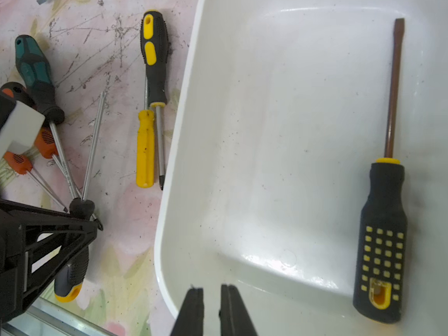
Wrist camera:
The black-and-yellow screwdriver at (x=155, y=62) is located 8.0 in from the end effector's fingertips.
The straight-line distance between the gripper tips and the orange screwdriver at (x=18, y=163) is 12.0 in.
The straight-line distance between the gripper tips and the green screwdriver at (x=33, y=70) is 12.1 in.
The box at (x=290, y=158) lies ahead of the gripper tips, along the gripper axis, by 4.8 in.
